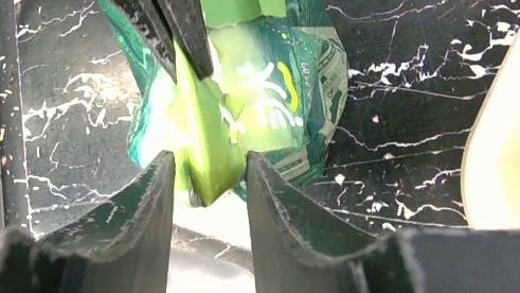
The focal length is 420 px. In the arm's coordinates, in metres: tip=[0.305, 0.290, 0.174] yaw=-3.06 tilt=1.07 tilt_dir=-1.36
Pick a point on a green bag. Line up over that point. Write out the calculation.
Green bag: pixel (272, 97)
Spot straight below the gripper: (212, 163)
Offset right in the picture ≈ 0.021 m
Offset up in the picture ≈ 0.026 m
Picture right, in the arm's axes = (cos(yaw), sin(yaw)) = (cos(-3.06), sin(-3.06)) = (-0.997, -0.082)
Picture up, in the arm's axes = (-sin(yaw), cos(yaw)) = (0.082, -0.997)
Move = offset right × picture right + offset up × picture up = 0.021 × (-0.997, -0.082) + 0.026 × (0.082, -0.997) = (-0.019, -0.028) m
Target = tip + move = (0.305, 0.290) + (-0.019, -0.028) = (0.286, 0.262) m
Length of the move = √((-0.019)² + (-0.028)²) = 0.034 m
Lined up to begin with (within 0.02 m)? 0.034 ≥ 0.02, so no
